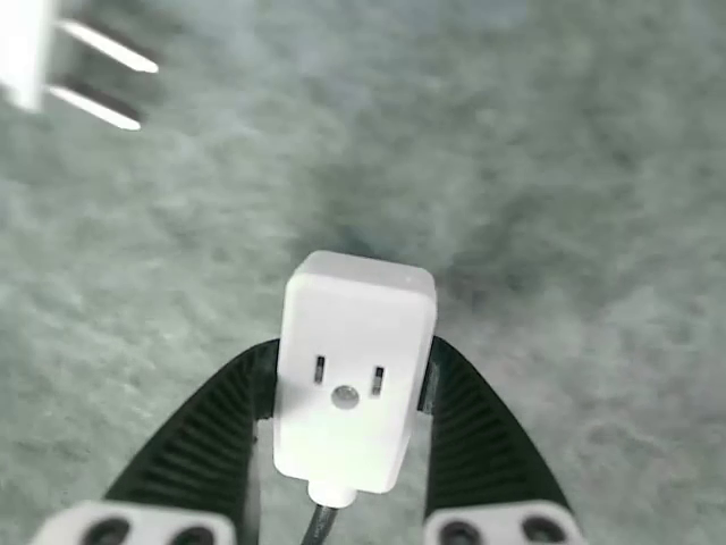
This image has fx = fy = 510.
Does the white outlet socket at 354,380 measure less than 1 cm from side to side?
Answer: no
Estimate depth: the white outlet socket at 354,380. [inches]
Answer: 4.3
